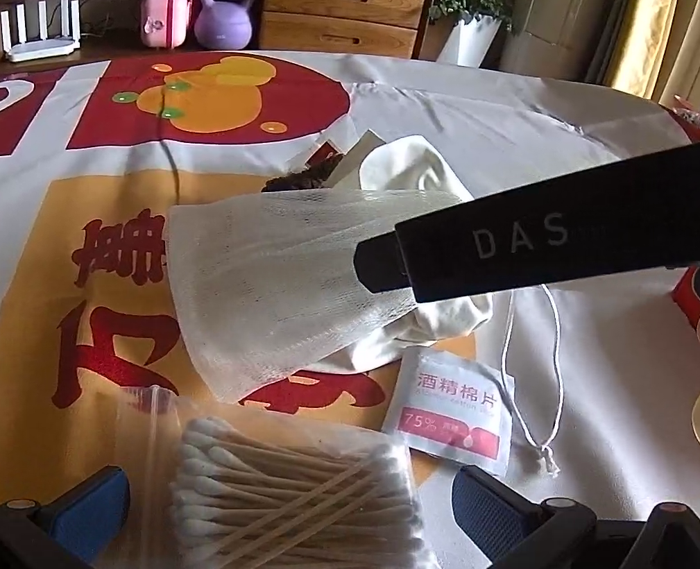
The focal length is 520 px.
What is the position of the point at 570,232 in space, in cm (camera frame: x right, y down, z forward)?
(4.1, -1.0, 9.1)

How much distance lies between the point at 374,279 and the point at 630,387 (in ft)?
0.515

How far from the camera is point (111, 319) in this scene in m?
0.181

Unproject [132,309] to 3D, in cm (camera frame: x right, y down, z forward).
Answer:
(-8.5, 0.8, 19.0)

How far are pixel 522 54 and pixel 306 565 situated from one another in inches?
71.91

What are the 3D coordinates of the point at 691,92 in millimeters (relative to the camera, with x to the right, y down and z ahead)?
(1152, -671, 1380)

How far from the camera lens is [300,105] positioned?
0.380 meters

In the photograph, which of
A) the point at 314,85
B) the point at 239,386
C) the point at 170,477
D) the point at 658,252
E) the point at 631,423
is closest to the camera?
the point at 658,252

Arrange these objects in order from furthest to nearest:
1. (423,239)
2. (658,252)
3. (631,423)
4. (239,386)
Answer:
(631,423)
(239,386)
(423,239)
(658,252)

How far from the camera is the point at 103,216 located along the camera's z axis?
23.7 cm

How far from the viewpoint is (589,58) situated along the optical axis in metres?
1.516

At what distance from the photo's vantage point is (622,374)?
0.734 ft

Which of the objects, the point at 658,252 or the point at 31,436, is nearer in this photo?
the point at 658,252

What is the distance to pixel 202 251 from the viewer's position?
0.185 meters

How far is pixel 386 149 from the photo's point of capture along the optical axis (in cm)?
20.8

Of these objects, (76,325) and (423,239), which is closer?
(423,239)

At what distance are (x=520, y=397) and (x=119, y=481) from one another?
0.152m

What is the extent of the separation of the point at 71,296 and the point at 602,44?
1759 millimetres

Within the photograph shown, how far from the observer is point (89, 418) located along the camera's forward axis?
0.486ft

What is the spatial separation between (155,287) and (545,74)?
1.739 m

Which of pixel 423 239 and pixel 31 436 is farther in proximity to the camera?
pixel 31 436

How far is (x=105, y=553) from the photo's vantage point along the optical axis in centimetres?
11.9

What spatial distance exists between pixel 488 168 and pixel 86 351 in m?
0.294
